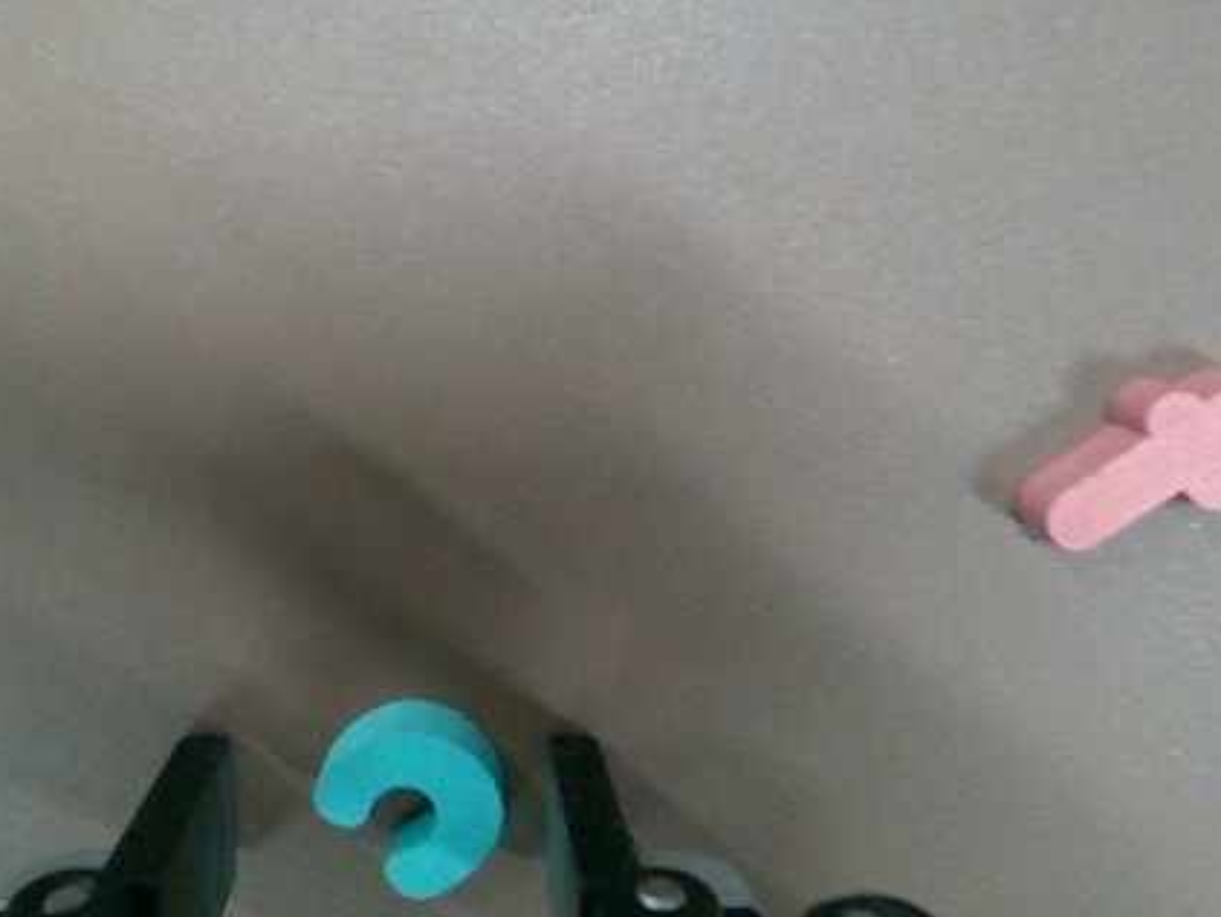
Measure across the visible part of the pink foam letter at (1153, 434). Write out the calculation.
True span ~ 1.5 cm
Opposite edges: (1137, 377), (1173, 499)
Span in pixels = sqrt((1173 - 1137)**2 + (499 - 377)**2) = 127 px
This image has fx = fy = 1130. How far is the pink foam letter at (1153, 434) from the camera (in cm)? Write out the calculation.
Depth = focal length * true span / span in pixels = 1130 * 1.5 / 127 = 13.3 cm
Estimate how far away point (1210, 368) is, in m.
0.136
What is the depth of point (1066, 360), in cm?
13.7
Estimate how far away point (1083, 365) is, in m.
0.137
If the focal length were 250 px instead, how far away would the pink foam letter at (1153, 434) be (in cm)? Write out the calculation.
Depth = focal length * true span / span in pixels = 250 * 1.5 / 127 = 3.0 cm
